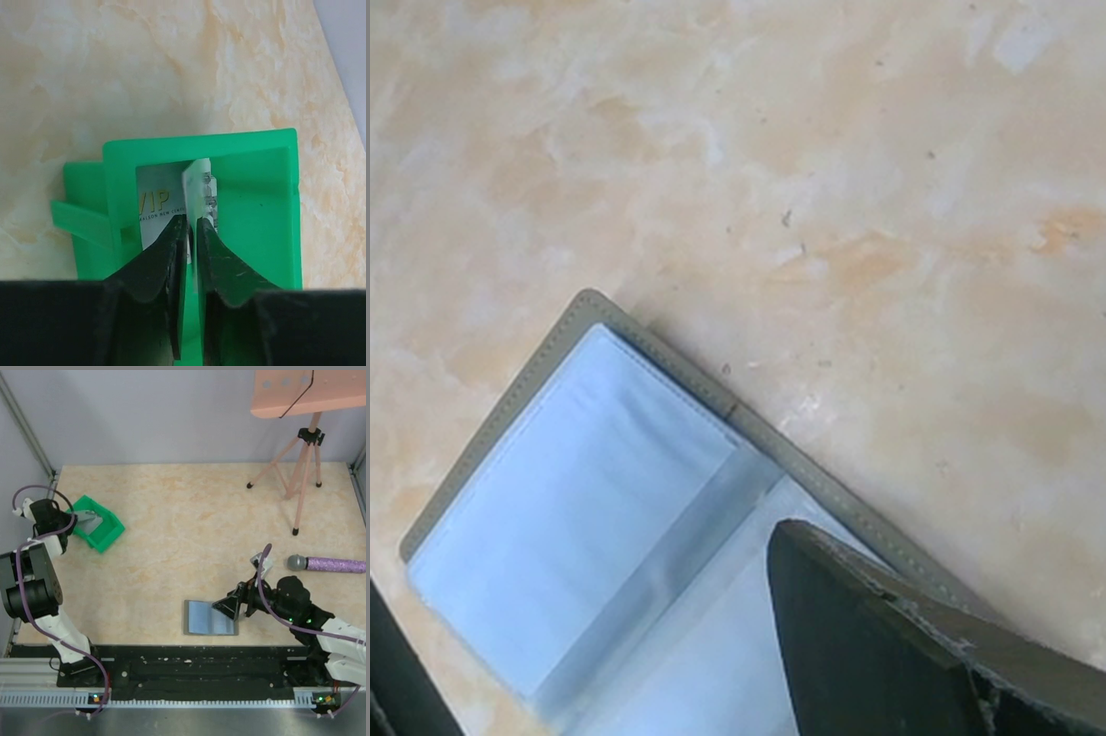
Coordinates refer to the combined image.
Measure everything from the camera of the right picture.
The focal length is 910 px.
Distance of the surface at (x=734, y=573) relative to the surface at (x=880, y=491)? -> 0.040m
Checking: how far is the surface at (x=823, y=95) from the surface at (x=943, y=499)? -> 0.124m
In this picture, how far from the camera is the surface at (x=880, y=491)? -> 0.229m
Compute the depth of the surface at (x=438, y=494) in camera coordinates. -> 0.266m
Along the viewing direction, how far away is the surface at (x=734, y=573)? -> 0.225m
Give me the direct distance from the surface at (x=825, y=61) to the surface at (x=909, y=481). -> 0.129m
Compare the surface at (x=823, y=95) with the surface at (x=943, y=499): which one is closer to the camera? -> the surface at (x=943, y=499)
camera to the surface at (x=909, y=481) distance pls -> 0.227m
